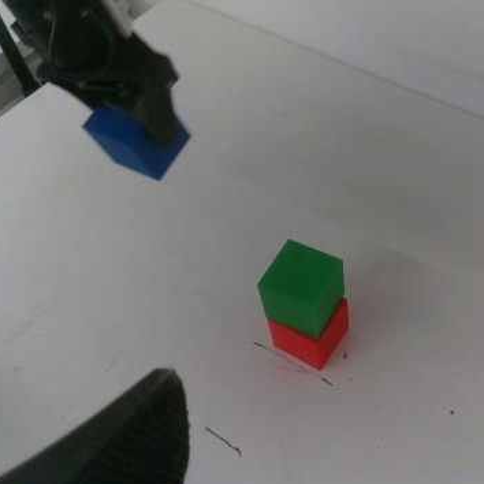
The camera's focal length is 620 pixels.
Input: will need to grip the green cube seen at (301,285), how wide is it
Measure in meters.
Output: About 0.062 meters, judging by the image.
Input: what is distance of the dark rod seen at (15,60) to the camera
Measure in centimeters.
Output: Its depth is about 81.9 centimeters.
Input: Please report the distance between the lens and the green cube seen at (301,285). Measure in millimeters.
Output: Maybe 470 millimeters.
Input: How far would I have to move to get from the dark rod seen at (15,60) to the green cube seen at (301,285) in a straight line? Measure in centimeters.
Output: ~59.4 centimeters
